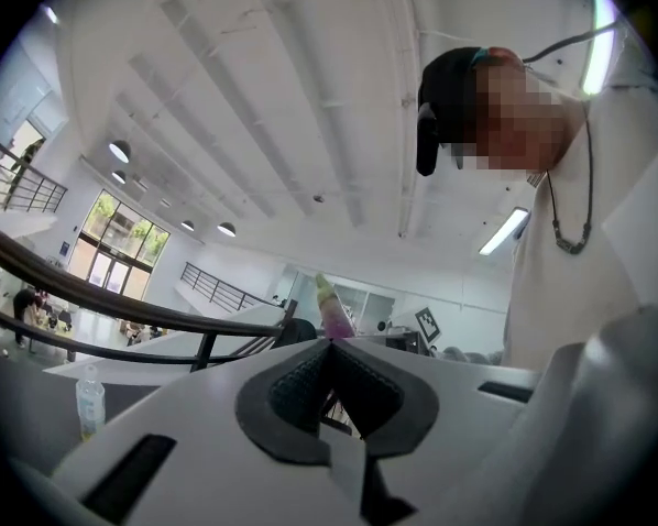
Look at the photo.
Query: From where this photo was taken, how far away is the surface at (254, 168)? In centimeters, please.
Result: 346.0 cm
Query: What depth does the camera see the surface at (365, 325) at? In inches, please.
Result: 197.6 in
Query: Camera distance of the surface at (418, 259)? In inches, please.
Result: 140.8 in
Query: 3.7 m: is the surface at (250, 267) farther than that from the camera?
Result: Yep
